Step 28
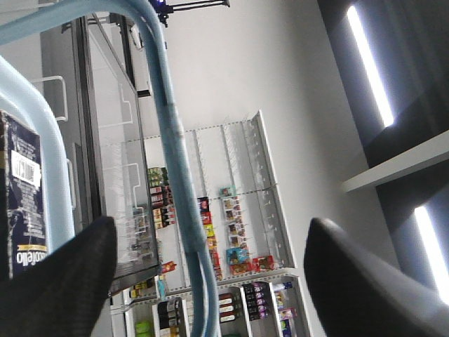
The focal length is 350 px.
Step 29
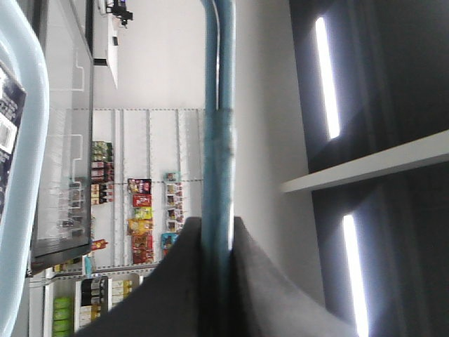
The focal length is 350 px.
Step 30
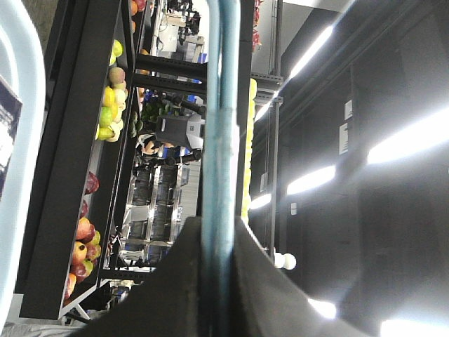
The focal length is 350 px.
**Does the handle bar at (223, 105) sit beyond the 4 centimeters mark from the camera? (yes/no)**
yes

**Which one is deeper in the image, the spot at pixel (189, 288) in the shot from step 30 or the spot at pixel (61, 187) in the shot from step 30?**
the spot at pixel (61, 187) in the shot from step 30

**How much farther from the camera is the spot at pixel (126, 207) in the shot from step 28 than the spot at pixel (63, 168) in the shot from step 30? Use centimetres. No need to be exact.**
18 centimeters

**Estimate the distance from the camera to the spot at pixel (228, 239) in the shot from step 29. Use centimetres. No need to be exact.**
11 centimeters

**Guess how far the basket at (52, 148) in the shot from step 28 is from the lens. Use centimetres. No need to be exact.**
28 centimeters

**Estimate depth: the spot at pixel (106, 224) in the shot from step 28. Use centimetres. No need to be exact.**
11 centimeters

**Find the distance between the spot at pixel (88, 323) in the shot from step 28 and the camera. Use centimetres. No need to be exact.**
10 centimeters

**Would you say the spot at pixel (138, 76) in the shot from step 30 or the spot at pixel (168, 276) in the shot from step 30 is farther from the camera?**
the spot at pixel (138, 76) in the shot from step 30

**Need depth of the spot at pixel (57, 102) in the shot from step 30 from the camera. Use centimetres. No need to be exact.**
109 centimeters

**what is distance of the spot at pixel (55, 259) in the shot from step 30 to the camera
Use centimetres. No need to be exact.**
97 centimeters

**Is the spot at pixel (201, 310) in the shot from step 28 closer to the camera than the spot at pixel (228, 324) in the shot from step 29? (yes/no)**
no

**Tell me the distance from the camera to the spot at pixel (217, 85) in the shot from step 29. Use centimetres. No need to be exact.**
11 centimeters

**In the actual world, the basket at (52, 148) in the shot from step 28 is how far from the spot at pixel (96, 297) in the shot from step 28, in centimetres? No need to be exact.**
21 centimeters

